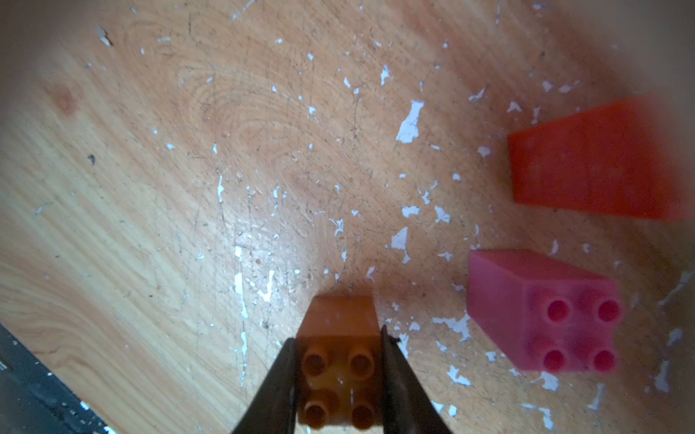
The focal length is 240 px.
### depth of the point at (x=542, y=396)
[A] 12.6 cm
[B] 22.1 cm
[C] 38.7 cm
A

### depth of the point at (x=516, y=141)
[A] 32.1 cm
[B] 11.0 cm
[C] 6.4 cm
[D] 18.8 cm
B

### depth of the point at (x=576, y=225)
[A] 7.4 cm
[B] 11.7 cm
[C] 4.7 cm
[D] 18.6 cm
B

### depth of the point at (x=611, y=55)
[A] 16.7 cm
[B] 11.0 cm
B

